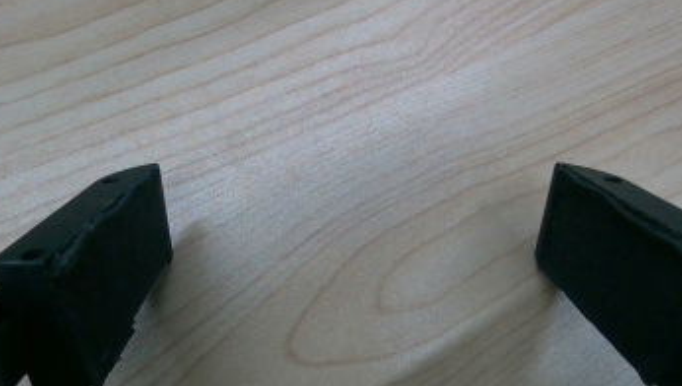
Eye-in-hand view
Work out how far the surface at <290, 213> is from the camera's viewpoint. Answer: About 0.106 m.
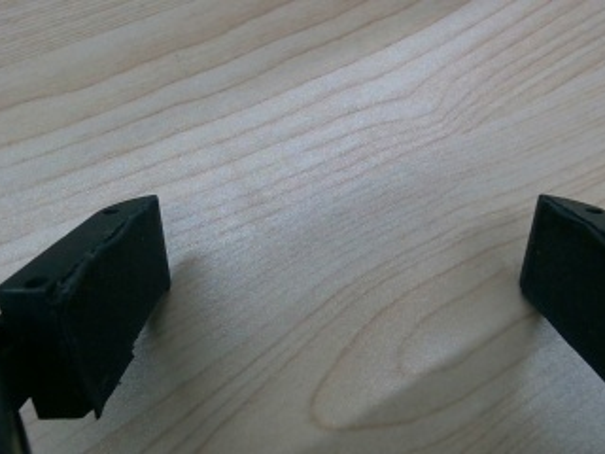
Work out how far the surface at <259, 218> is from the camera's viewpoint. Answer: About 0.108 m.
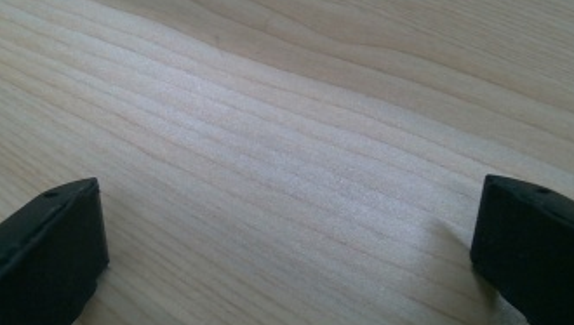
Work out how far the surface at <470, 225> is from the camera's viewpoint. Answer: About 0.104 m.
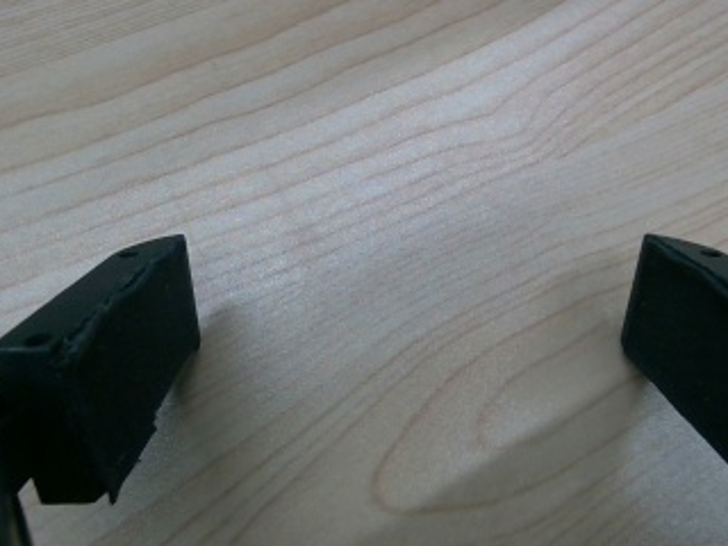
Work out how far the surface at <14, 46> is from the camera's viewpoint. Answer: About 0.132 m.
